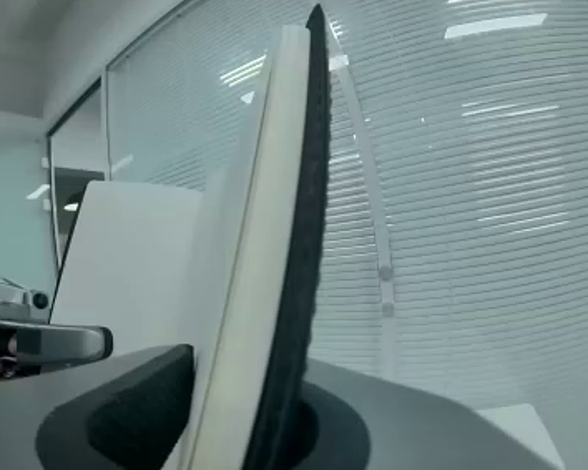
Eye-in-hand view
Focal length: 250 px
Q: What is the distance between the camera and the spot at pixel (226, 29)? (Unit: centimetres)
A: 90.0
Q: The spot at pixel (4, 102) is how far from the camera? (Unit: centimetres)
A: 99.9
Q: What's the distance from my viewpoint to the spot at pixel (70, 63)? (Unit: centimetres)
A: 117.1
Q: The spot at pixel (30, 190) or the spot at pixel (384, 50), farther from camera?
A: spot at pixel (30, 190)
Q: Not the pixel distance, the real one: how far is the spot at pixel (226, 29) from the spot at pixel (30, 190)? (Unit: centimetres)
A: 199.0
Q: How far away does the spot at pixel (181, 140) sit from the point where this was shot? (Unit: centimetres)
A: 100.1
